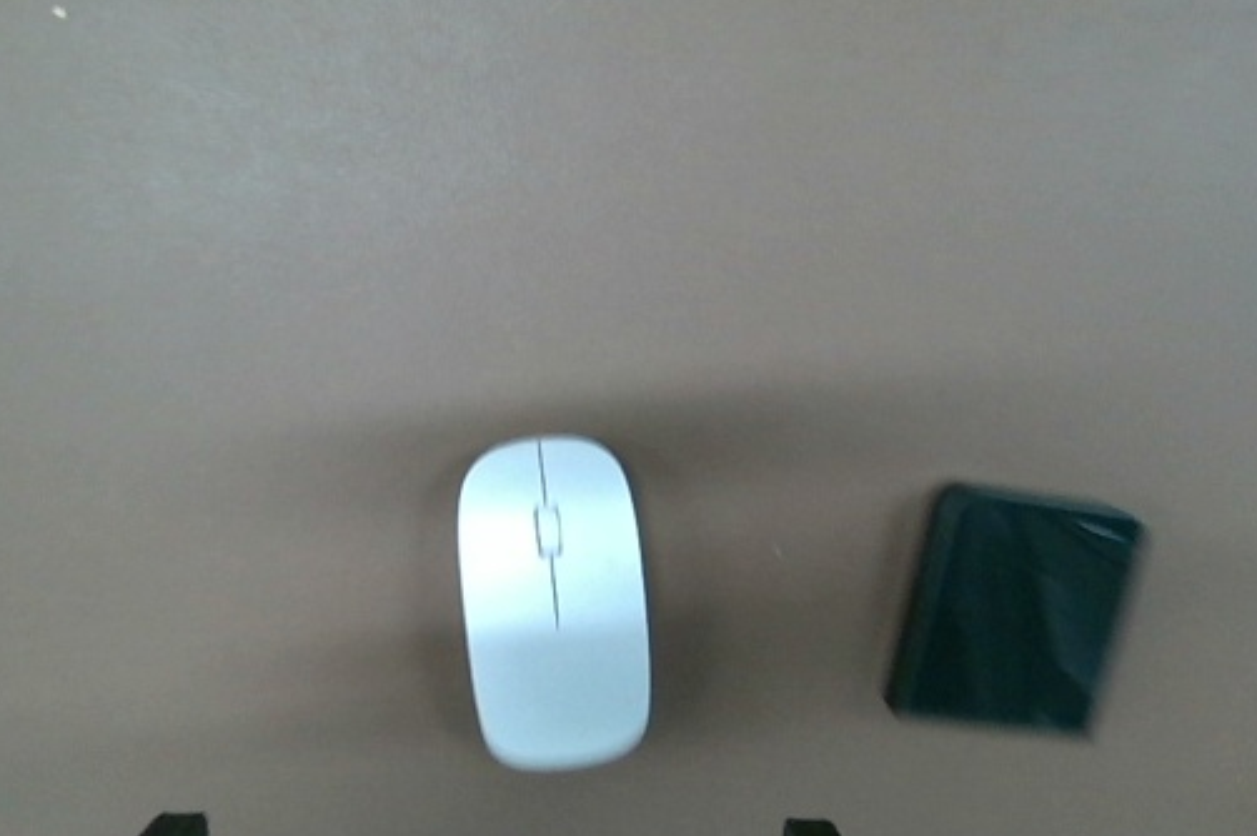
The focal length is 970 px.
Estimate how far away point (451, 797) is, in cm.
34.4
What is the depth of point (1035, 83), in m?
0.309
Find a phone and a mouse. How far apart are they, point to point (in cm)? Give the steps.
Phone: at (1010, 609), depth ≈ 33.6 cm
Mouse: at (554, 599), depth ≈ 31.1 cm
Difference across the image ≈ 15.8 cm
Depth difference = 33.6 − 31.1 = 2.5 cm
Total distance = √(difference across the image² + depth difference²) = √(15.8² + 2.5²) = 16.0 cm
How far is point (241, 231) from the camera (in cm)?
29.8
